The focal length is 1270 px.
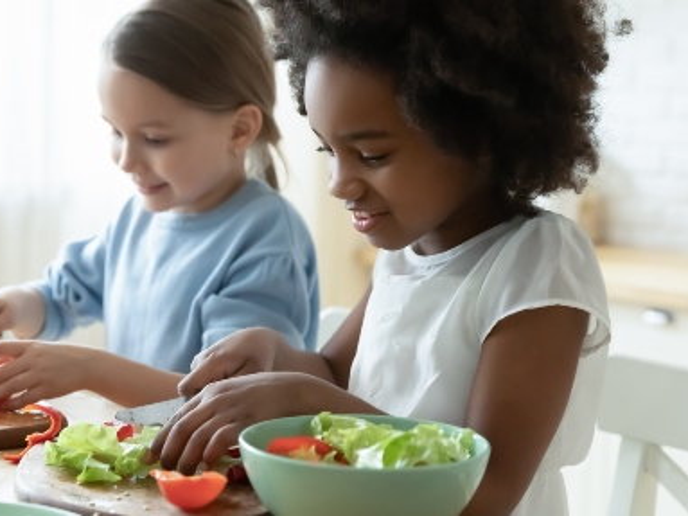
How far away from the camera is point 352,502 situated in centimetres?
80

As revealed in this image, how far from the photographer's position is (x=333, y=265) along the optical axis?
3.33m

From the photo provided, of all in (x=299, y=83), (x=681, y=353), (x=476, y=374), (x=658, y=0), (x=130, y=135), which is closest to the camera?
(x=476, y=374)

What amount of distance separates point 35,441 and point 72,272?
3.10ft

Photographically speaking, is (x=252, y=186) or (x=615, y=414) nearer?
(x=615, y=414)

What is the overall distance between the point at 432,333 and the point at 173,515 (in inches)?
15.5

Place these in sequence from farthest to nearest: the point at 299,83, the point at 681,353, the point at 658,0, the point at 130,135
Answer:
the point at 658,0 → the point at 681,353 → the point at 130,135 → the point at 299,83

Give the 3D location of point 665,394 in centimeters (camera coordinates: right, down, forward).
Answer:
(35, 15, 138)

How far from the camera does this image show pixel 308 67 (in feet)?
4.07

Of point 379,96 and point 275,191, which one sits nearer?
point 379,96

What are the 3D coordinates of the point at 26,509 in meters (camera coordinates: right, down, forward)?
(-0.21, 0.17, 0.84)

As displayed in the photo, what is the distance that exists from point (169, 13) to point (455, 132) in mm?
764

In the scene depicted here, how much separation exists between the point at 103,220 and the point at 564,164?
1.82 meters

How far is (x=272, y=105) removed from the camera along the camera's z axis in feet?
6.25

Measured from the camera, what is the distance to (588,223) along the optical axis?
10.9 ft

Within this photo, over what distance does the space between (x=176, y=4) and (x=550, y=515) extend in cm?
95

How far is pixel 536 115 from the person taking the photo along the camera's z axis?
1.15 meters

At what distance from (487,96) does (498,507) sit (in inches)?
14.1

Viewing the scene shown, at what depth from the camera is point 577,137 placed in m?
1.18

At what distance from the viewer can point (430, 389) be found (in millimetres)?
1189

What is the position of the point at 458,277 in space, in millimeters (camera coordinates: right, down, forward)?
(112, 19, 1234)

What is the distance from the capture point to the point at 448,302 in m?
1.23

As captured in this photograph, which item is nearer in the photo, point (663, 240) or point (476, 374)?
point (476, 374)
